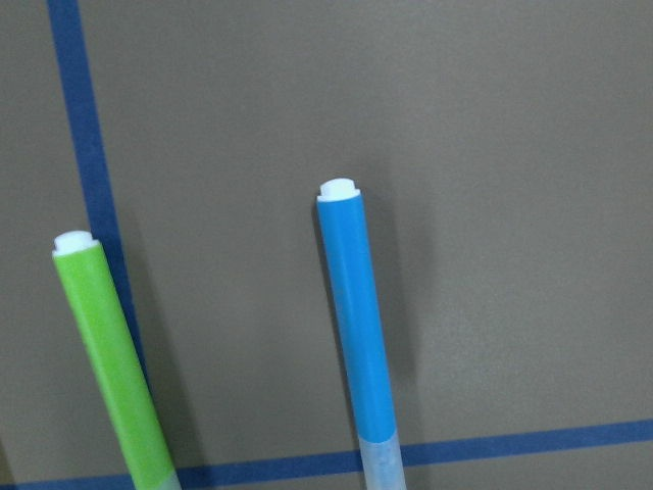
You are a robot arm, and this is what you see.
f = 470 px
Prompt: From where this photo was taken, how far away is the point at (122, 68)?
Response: 0.160 m

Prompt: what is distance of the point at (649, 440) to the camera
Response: 0.199 m

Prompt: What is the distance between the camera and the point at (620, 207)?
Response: 0.178 m

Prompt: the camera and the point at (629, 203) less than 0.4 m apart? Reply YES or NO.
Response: YES

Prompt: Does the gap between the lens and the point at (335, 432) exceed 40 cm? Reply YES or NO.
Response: NO

